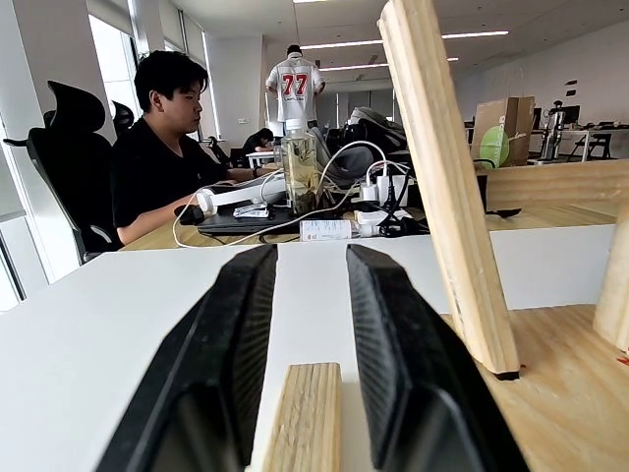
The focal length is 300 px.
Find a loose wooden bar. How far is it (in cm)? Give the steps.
Position in the image: (305, 418)
Endpoints: (273, 417), (340, 417)
Size in pixels = 340 - 273 = 67 px
True size ≈ 3.8 cm
Depth = focal length × true size / size in pixels = 300 × 3.8 / 67 = 17.0 cm
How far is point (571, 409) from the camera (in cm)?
15.2
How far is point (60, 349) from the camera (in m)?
0.283
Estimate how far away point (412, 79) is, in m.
0.152
